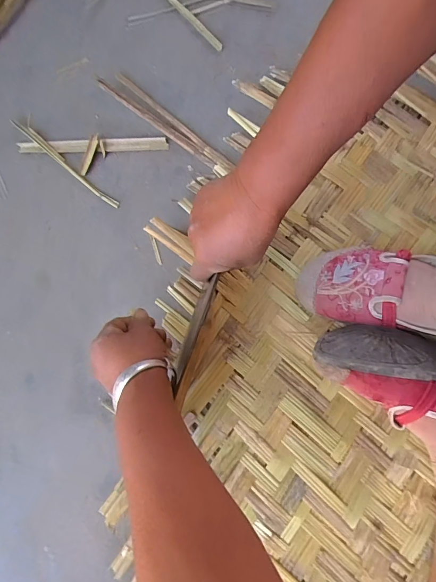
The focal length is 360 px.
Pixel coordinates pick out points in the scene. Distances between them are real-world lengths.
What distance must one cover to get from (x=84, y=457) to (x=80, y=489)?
3.4cm

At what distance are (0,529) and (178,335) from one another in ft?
0.941

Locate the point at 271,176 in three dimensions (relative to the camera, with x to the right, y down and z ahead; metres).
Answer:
(0.041, -0.088, 0.277)

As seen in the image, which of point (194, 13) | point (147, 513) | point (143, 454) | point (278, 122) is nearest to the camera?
point (147, 513)

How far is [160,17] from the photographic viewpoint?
0.568 metres

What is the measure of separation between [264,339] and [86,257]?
9.95 inches

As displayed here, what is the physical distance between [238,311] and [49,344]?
23.7 cm

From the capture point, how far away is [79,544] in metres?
0.397

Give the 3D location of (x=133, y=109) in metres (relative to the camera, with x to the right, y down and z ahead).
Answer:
(-0.118, -0.253, 0.506)

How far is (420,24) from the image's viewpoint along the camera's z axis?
20.5 centimetres

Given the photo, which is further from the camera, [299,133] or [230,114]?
[230,114]

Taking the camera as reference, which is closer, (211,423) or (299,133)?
(299,133)

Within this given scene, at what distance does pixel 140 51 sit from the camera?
0.552m

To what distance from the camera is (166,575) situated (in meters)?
0.176

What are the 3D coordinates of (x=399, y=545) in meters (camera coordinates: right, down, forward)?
(0.194, 0.271, 0.387)

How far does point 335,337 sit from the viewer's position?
1.339ft

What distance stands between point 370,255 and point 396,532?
304 mm

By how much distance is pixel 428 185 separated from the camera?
476 mm

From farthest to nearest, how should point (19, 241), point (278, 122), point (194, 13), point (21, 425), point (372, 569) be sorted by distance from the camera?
point (194, 13)
point (19, 241)
point (21, 425)
point (372, 569)
point (278, 122)

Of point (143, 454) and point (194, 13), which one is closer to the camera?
point (143, 454)

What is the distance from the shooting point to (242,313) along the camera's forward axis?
44.8 cm

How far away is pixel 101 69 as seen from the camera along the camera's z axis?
0.536 meters

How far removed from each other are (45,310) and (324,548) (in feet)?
1.373
